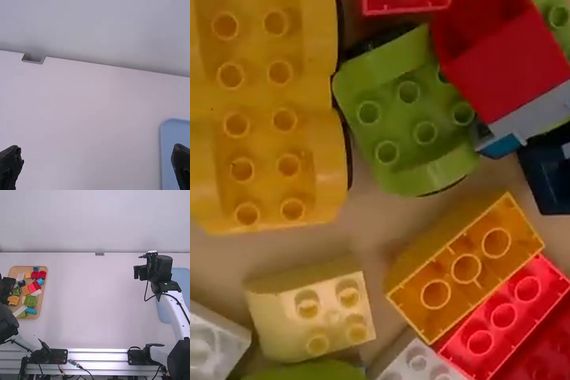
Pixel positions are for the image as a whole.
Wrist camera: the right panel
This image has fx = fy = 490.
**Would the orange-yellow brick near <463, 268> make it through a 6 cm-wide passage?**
Yes.

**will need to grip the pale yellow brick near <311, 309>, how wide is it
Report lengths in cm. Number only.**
4.7

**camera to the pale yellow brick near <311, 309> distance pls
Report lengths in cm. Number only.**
19.4

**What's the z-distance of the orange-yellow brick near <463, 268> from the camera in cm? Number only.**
20.4

